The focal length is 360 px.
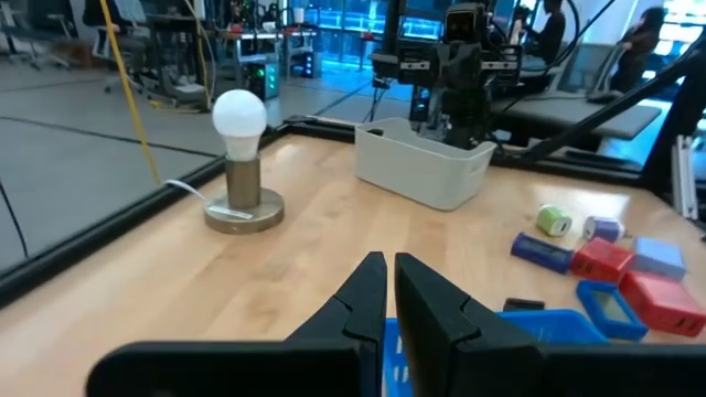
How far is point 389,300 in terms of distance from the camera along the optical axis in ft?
1.101

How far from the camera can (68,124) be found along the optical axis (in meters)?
3.341

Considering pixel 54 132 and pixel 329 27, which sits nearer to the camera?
pixel 54 132

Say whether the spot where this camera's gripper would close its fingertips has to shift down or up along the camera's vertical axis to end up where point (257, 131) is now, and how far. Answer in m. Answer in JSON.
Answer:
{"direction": "up", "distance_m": 0.098}

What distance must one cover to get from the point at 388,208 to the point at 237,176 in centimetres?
21.0

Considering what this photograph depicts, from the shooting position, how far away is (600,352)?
0.035 meters

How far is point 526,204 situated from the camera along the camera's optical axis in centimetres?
56.9

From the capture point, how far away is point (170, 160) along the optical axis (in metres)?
2.865

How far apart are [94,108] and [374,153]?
4487 millimetres

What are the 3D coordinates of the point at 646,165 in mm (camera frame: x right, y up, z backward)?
(551, 70, -669)

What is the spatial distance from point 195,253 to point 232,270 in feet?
0.170

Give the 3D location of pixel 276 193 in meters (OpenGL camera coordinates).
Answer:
(-0.107, 0.012, -0.481)

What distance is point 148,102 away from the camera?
411.7cm

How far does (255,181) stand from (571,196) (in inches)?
20.88

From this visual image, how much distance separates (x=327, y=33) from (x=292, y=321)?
13.881 feet

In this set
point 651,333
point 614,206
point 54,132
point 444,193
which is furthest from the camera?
point 54,132

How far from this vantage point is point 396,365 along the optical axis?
9.49 inches

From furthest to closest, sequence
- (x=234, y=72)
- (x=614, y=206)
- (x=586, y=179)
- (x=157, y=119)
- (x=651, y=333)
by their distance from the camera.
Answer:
(x=234, y=72)
(x=157, y=119)
(x=586, y=179)
(x=614, y=206)
(x=651, y=333)

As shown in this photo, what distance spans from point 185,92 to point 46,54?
2.374 metres

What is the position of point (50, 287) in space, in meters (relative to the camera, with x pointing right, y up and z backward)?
(-0.268, -0.074, -0.310)

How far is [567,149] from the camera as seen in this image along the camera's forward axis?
857 mm

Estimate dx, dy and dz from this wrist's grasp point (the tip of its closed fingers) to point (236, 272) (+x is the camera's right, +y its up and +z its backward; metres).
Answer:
(-0.128, -0.050, -0.243)

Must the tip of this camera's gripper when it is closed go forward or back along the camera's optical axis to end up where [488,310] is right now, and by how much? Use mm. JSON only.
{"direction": "back", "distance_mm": 40}

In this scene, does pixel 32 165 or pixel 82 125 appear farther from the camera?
pixel 82 125

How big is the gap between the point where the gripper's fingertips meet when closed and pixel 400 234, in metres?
0.343

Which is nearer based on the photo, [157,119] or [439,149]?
[439,149]

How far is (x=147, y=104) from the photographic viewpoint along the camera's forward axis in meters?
4.058
